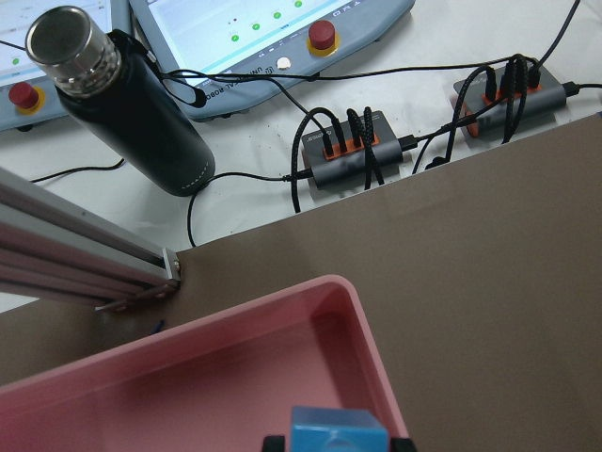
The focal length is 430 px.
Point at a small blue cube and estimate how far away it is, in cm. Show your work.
Position in the image: (337, 431)
Edges: (291, 429), (386, 429)
Apparent size = 386 - 291 = 95 px
Physical size ≈ 3.2 cm
Depth = focal length · physical size / apparent size = 430 · 3.2 / 95 = 14.5 cm
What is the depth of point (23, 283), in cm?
24.6
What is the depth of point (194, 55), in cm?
51.4
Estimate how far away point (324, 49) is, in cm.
48.2
